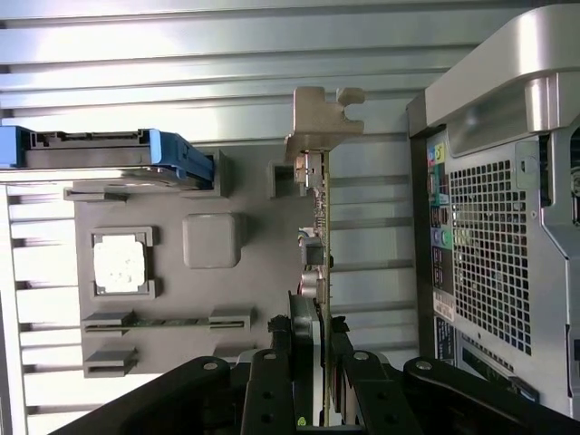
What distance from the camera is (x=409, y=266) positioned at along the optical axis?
0.336 metres

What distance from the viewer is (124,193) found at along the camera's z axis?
0.313 meters

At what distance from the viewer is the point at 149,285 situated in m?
0.314

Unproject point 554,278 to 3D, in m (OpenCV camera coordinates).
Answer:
(0.131, 0.028, 0.175)

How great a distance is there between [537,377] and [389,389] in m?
0.161

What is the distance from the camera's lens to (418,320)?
0.322m

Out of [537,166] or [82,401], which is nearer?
[537,166]

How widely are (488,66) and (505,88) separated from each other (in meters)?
0.017

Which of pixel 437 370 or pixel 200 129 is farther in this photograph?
pixel 200 129

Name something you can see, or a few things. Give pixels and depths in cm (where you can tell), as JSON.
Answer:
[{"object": "grey parts holder", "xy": [246, 300], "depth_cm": 32.9}, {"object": "square processor chip", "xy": [120, 265], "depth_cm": 31.0}, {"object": "narrow green RAM stick", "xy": [168, 321], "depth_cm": 31.9}, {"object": "silver hard drive", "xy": [110, 154], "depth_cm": 17.5}, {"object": "gpu", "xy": [317, 236]}, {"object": "ribbed metal tabletop", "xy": [182, 54], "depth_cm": 32.8}]

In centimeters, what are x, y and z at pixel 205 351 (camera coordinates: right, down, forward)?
(-7.7, 11.9, 32.8)

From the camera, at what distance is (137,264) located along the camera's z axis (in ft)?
1.017

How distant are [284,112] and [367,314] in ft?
0.670

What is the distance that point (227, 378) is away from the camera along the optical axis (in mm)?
96

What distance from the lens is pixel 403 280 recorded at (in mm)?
336

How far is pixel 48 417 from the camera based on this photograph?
0.339m

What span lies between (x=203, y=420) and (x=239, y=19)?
1.100ft

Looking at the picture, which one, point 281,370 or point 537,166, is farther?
point 537,166
